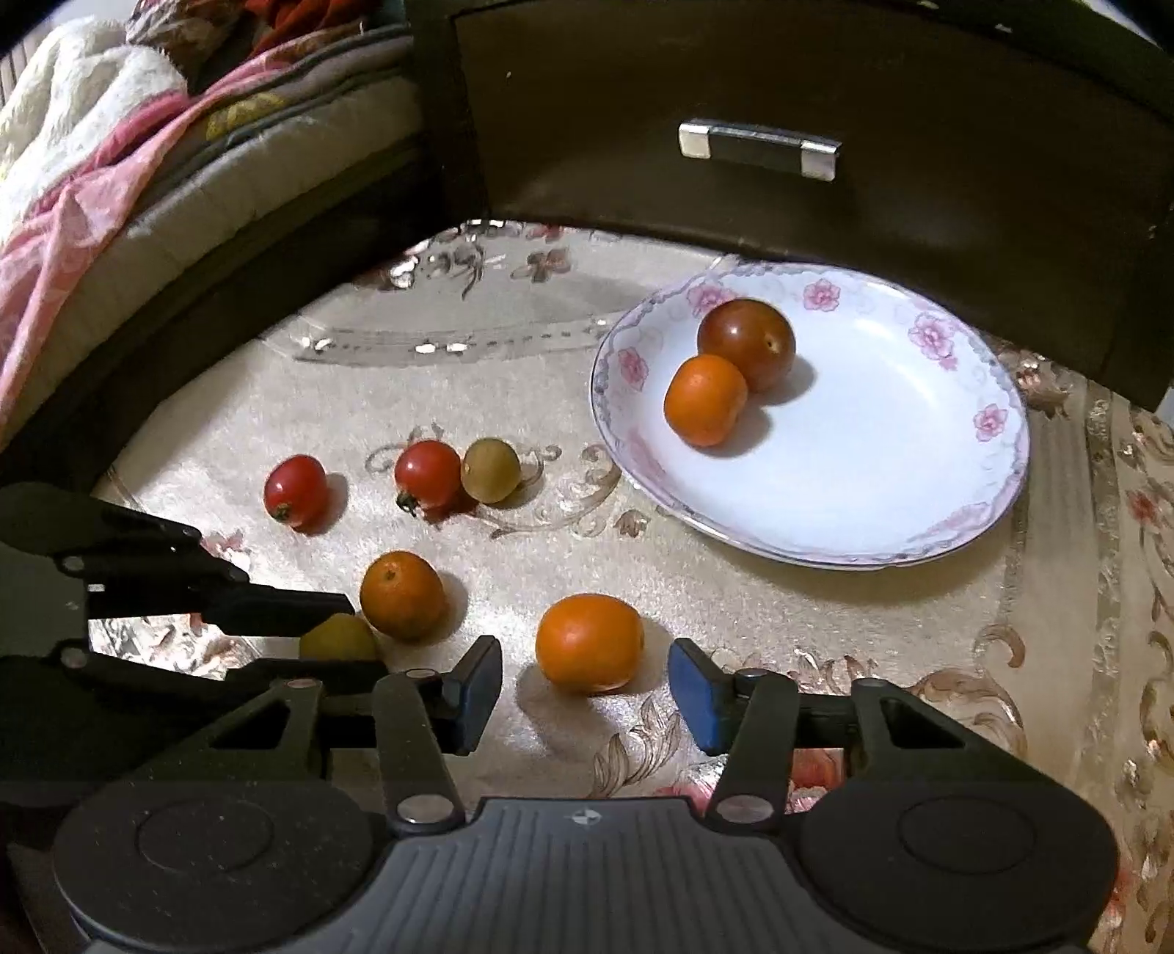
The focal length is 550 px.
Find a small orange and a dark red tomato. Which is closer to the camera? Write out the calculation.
Small orange: pixel (706, 392), depth ≈ 19.3 cm
Dark red tomato: pixel (295, 488), depth ≈ 21.3 cm
Comparison: 19.3 < 21.3
Closer to the camera: small orange
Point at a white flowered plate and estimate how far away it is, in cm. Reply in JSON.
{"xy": [886, 452], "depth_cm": 19.6}
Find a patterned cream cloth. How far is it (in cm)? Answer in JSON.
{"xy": [1037, 634], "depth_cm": 14.4}
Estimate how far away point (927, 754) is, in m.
0.060
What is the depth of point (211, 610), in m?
0.145
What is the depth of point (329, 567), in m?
0.212
